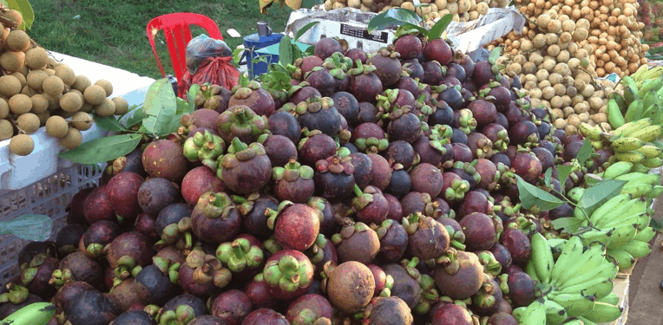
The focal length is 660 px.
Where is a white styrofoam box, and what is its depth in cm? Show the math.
Location: (339, 28)
Edge pixels: (288, 20), (393, 36)
Apparent span = √((393 - 288)² + (36 - 20)²) = 106 px
Real span ≈ 34.9 cm
Distance = focal length · real span / apparent span = 660 · 34.9 / 106 = 217.3 cm
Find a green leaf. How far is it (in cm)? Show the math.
Location: (102, 149)
Edge pixels: (60, 157), (141, 137)
Apparent span = √((141 - 60)² + (157 - 137)²) = 83 px
Real span ≈ 14.6 cm
Distance = focal length · real span / apparent span = 660 · 14.6 / 83 = 116.1 cm
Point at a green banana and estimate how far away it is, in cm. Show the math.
Location: (541, 257)
Edge pixels: (537, 232), (546, 282)
Apparent span = √((546 - 537)² + (282 - 232)²) = 51 px
Real span ≈ 9.9 cm
Distance = focal length · real span / apparent span = 660 · 9.9 / 51 = 128.1 cm
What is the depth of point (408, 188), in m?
1.20
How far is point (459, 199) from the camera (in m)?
1.26
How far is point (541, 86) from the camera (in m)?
2.20
